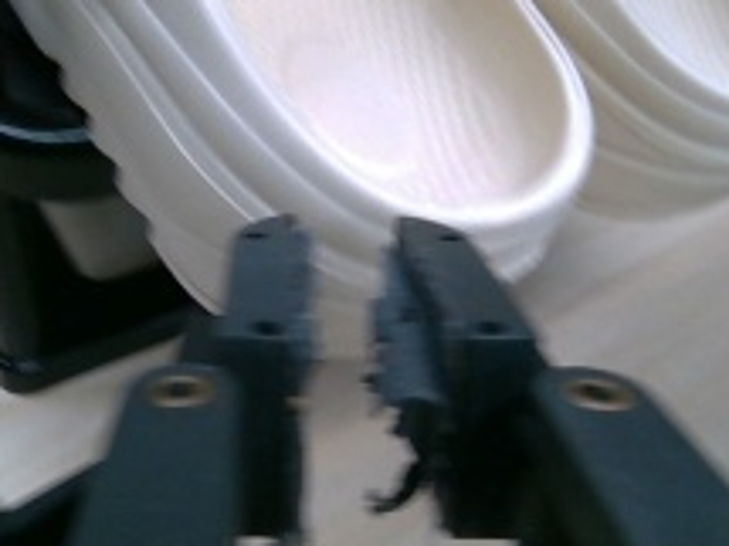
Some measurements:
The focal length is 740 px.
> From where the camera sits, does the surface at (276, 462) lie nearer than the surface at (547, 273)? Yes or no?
yes
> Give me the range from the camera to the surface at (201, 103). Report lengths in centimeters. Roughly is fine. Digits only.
14
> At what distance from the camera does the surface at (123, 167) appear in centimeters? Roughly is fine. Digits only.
16
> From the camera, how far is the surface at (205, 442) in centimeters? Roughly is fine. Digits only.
6
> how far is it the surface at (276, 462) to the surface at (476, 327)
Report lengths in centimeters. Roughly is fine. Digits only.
3
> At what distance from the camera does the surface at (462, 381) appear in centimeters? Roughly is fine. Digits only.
8
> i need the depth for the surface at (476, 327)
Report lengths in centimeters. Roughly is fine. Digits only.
8
